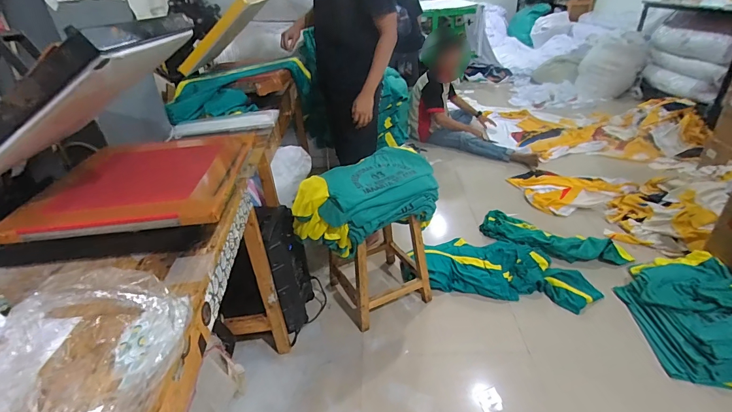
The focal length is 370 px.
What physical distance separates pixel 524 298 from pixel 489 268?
0.18 m

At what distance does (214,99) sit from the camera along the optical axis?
1317 mm

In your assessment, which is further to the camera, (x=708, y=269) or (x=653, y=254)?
(x=653, y=254)

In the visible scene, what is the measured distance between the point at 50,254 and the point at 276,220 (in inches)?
25.64

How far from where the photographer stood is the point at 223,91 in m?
1.33

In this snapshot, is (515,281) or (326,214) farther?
(515,281)

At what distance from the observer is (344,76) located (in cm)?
162.6

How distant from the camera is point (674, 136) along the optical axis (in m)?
2.07

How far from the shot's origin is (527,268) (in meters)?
1.56

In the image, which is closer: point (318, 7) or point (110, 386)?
point (110, 386)

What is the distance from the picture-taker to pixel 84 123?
900 millimetres

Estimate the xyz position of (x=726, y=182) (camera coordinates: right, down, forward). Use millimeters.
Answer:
(1485, -96, 1516)

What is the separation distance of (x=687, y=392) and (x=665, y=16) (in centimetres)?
208.7

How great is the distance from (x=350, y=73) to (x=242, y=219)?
36.47 inches

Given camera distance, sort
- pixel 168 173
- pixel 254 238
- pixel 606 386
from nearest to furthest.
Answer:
pixel 168 173 < pixel 254 238 < pixel 606 386

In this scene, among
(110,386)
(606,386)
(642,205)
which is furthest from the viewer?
(642,205)

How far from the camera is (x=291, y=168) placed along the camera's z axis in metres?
1.57

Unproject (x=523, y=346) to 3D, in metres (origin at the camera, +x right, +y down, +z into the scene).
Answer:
(0.567, 0.508, 1.340)

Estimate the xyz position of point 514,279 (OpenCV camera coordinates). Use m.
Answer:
(0.621, 0.307, 1.547)

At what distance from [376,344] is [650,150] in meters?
1.89

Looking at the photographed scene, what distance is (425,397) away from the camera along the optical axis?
45.48 inches

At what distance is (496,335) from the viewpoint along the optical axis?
54.37 inches

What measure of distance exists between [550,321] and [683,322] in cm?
40.8
